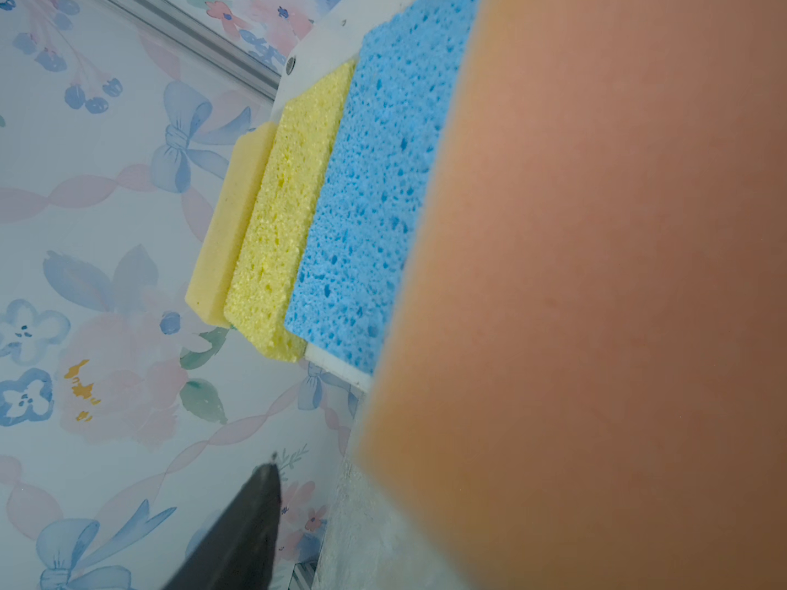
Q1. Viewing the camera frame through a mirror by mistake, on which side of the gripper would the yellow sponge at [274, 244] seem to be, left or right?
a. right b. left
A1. a.

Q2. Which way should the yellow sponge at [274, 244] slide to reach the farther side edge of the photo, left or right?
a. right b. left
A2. a.

